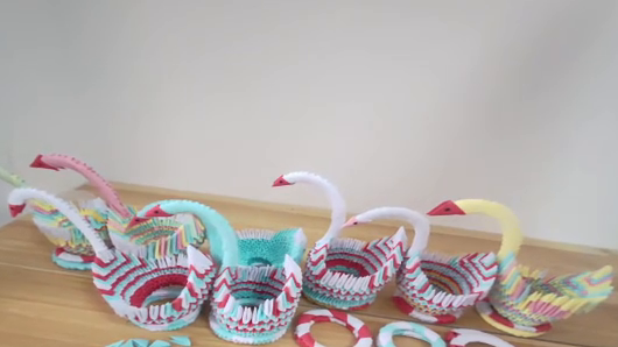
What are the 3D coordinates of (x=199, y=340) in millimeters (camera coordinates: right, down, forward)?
(-129, 255, 373)

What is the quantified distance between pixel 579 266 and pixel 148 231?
2.631ft

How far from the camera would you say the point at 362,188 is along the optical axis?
716 mm

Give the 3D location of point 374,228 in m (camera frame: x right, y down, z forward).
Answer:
(0.125, 0.137, 0.696)

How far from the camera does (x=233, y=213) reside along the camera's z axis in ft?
2.444

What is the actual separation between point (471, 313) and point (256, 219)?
452mm

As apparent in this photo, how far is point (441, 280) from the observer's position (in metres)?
0.519

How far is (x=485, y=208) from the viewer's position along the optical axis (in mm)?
469

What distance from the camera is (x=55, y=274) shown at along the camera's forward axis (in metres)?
0.470

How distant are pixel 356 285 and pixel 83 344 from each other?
0.337 m

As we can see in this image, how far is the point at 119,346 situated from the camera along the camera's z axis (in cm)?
33.5

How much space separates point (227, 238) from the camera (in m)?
0.370

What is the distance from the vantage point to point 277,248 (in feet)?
1.761

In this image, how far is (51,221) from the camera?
19.08 inches

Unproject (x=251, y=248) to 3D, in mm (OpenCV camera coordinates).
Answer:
(-87, 148, 536)
